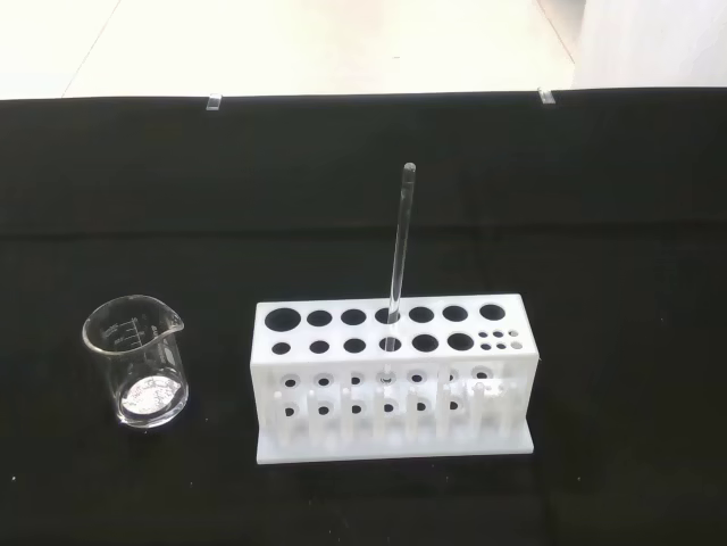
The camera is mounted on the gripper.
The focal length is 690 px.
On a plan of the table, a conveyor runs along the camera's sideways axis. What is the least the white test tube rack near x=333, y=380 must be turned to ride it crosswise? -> 88°
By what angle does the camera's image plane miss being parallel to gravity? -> 41°
